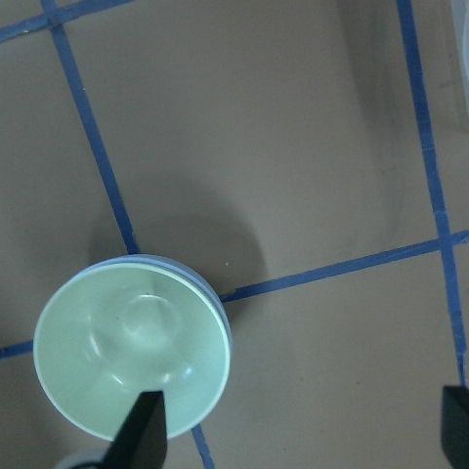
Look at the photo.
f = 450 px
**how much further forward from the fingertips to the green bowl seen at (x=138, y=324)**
0.210 meters

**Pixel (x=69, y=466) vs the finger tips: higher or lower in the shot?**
lower

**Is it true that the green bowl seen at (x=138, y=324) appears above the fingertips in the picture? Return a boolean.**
true

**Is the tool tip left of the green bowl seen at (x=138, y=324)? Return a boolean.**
false

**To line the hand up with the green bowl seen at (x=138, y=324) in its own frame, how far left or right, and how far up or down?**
left by 0.120 meters; down by 0.038 meters

